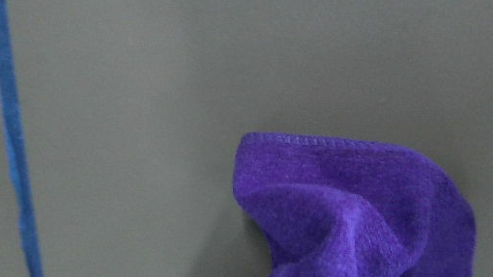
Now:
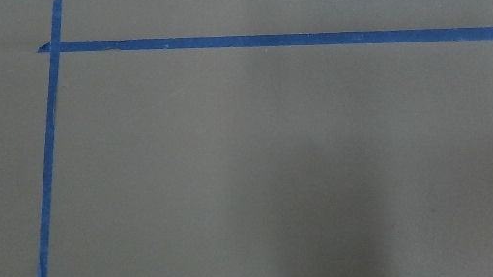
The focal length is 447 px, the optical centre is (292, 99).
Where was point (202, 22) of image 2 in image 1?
out of view
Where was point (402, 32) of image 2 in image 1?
out of view
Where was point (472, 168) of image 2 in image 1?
out of view
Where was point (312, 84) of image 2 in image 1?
out of view
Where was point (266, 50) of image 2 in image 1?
out of view
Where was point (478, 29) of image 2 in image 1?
out of view
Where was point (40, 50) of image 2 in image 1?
out of view
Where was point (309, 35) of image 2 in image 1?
out of view
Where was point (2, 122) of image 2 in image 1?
out of view
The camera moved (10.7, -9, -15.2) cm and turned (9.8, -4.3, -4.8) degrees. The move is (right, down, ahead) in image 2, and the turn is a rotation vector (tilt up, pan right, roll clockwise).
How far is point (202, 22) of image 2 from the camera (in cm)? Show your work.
Same point in image 1: out of view, so can't triangulate
Depth by eye ~ 39.1 cm
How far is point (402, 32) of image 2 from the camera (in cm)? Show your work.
Same point in image 1: out of view, so can't triangulate
Depth by eye ~ 35.9 cm
